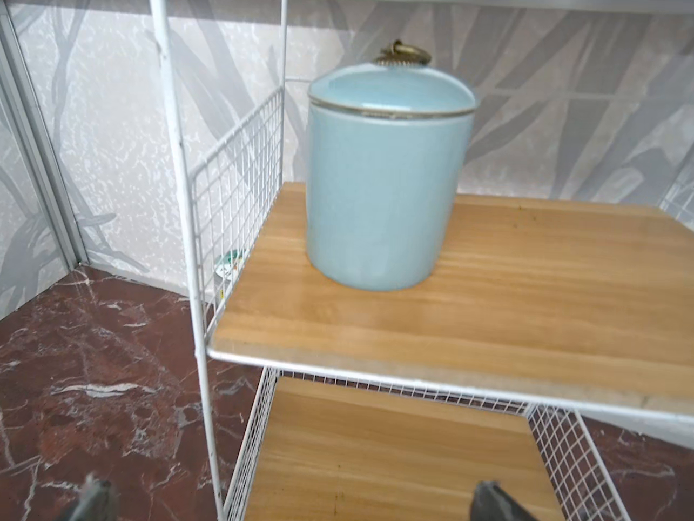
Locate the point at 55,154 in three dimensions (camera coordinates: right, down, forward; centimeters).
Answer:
(-45.8, -15.7, 52.1)

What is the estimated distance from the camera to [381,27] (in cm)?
37.6

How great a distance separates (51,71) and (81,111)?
56mm

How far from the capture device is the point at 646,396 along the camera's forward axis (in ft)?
0.53

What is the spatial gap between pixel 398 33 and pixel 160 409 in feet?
1.47

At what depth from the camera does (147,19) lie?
410 millimetres

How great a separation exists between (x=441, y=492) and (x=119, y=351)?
41.6 cm

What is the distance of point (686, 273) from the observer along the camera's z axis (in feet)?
0.80

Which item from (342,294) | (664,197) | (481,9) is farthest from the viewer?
(664,197)

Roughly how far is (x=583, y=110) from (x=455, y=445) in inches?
12.84

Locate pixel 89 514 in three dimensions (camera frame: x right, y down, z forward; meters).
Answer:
(-0.057, 0.053, 0.070)

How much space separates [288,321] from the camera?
6.77 inches

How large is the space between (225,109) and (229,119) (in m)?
0.01

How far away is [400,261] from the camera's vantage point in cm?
19.2

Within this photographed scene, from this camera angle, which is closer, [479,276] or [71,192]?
[479,276]

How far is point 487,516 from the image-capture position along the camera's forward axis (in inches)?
3.47

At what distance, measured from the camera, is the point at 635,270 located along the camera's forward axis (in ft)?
0.79

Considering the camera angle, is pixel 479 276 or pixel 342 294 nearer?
pixel 342 294

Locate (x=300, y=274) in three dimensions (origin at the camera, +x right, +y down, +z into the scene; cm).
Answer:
(-2.8, 0.8, 20.4)

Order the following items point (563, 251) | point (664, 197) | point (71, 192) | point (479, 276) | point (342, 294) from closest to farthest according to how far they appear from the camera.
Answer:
point (342, 294)
point (479, 276)
point (563, 251)
point (664, 197)
point (71, 192)

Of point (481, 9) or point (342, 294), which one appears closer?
point (342, 294)

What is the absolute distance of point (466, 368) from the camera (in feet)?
0.53

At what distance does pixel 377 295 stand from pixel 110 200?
53.6 centimetres
